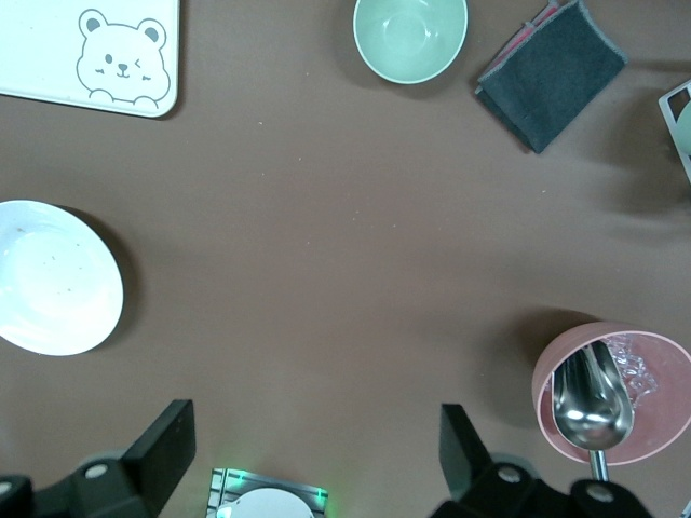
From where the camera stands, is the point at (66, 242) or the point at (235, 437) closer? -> point at (66, 242)
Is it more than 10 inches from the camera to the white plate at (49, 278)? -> yep
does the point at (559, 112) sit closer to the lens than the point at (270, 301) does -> yep
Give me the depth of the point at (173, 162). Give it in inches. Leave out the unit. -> 21.4
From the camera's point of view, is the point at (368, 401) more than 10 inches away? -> yep
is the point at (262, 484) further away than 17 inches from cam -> yep
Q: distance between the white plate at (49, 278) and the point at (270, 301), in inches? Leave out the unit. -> 12.5
